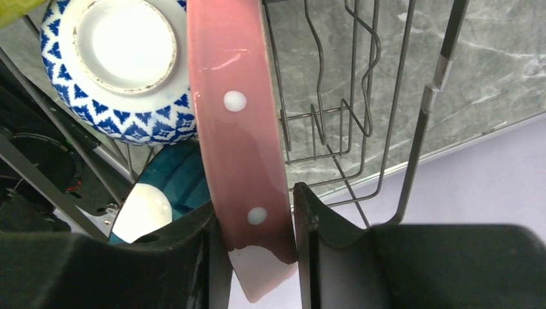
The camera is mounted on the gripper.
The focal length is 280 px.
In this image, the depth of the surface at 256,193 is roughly 3.9 in.
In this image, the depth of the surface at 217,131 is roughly 3.5 in.
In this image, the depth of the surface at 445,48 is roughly 6.4 in.
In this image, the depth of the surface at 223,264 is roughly 4.2 in.
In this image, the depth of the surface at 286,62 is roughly 10.2 in.
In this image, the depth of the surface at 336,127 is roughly 12.5 in.
